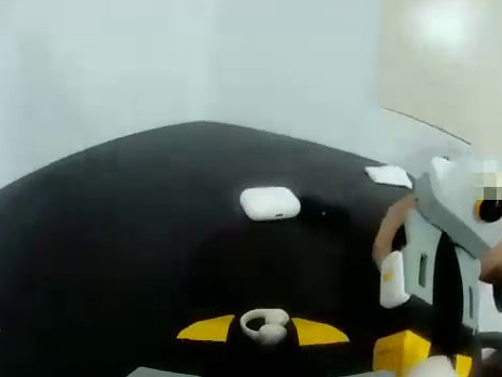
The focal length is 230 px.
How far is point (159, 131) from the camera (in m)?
0.514
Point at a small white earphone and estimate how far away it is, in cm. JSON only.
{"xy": [266, 324], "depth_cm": 11.4}
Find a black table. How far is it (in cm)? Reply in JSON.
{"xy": [75, 271], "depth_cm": 12.6}
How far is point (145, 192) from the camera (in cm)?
23.9
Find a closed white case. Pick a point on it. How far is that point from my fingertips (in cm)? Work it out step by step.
Where the fingertips would meet: pixel (259, 302), depth ≈ 12.4 cm
Closed white case: pixel (271, 203), depth ≈ 22.2 cm
Forward = object depth − fingertip depth = 22.2 − 12.4 = 9.8 cm
Right of the fingertips ≈ 1.0 cm
Down from the fingertips ≈ -6.0 cm
Straight-line distance = √(forward² + right² + down²) = √(9.8² + 1.0² + (-6.0)²) = 11.5 cm
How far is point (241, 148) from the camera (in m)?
0.432
